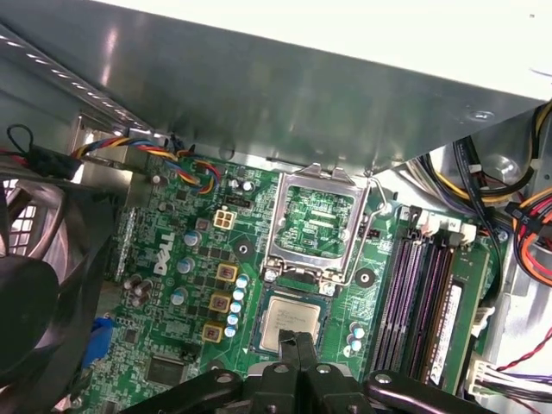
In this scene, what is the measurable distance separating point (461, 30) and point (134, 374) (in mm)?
231

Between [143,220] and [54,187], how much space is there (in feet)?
0.279

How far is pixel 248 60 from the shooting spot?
79 mm

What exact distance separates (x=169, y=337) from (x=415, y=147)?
175 mm

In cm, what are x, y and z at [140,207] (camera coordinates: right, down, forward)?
(-8.4, -0.2, 20.8)

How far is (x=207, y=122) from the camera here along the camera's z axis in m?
0.153

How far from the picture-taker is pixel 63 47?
9.9 cm

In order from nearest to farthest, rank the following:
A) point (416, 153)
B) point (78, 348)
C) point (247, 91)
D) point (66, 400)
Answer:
1. point (247, 91)
2. point (416, 153)
3. point (78, 348)
4. point (66, 400)

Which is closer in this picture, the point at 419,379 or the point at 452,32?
the point at 452,32

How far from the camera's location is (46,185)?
0.411 ft

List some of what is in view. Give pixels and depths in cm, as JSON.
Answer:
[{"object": "cpu", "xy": [291, 321], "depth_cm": 20.1}, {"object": "black fan", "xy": [34, 285], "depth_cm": 11.3}, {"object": "green motherboard", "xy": [172, 346], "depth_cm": 20.6}]

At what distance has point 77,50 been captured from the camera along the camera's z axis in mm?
98

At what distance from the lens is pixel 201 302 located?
207mm

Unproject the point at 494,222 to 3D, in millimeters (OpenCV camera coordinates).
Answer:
(125, 6, 193)

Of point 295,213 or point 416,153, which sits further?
point 295,213

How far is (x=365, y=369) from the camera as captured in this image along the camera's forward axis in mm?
204

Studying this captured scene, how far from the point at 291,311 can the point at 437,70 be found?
16.2 centimetres

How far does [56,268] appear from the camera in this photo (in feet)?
0.485
